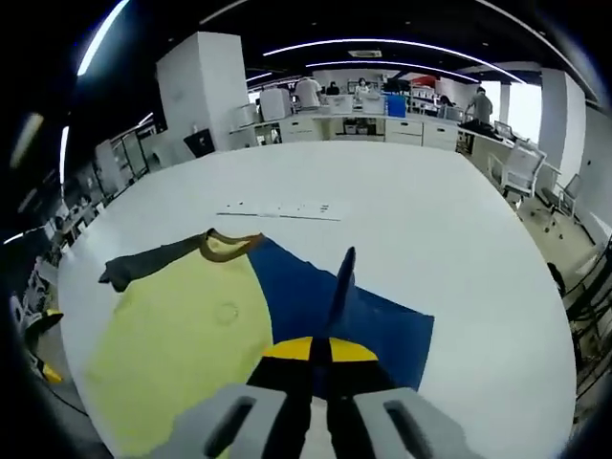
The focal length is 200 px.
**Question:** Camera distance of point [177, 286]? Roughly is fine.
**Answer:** 27 centimeters

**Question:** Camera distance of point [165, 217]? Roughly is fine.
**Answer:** 48 centimeters

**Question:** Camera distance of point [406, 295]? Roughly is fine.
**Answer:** 23 centimeters

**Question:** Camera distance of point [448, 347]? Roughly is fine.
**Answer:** 17 centimeters

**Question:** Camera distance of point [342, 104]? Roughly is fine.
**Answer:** 175 centimeters

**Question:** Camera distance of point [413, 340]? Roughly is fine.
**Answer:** 17 centimeters

